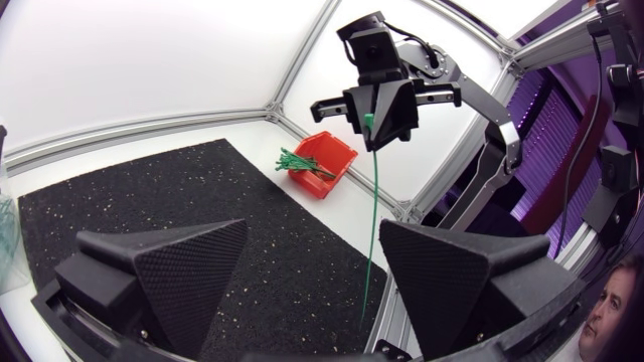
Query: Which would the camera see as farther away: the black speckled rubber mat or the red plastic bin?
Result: red plastic bin
